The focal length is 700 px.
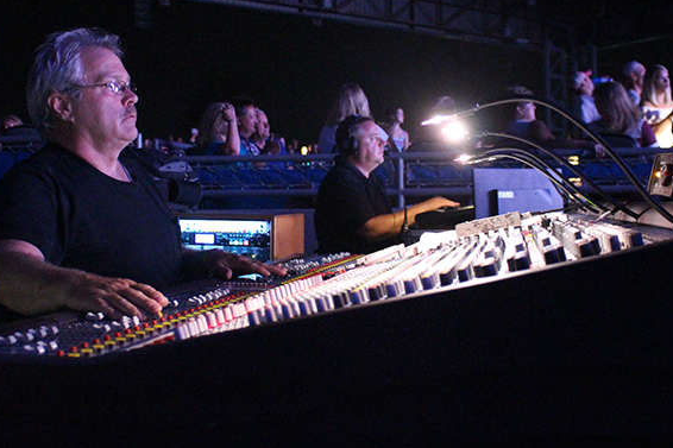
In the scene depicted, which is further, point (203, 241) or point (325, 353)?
point (203, 241)

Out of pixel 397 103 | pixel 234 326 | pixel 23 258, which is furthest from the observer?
pixel 397 103

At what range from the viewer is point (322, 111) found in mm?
12767

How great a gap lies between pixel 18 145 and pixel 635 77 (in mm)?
4943

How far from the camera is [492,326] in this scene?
69 cm

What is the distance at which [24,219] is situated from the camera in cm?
152

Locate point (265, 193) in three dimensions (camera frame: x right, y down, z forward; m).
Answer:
(-0.55, -0.24, 5.37)

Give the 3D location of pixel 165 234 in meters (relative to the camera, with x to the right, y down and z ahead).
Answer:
(-0.47, 0.03, 1.92)

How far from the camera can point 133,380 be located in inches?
29.1

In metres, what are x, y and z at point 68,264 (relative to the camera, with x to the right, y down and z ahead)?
(-0.65, 0.10, 1.68)

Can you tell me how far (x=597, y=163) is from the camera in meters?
5.13

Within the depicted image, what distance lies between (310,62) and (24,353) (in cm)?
1209

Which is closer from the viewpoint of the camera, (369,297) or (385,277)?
(369,297)

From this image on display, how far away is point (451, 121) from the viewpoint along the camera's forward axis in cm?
189

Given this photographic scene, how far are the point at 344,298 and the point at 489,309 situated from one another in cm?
19

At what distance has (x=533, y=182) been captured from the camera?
10.8ft

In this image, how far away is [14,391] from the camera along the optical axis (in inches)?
30.6

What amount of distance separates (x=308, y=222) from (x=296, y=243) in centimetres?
58

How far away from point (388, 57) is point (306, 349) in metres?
12.8

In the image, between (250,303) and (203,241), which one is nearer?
(250,303)

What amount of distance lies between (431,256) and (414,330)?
651 mm

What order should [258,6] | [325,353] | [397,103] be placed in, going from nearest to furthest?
[325,353]
[258,6]
[397,103]

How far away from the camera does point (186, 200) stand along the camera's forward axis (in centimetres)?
256
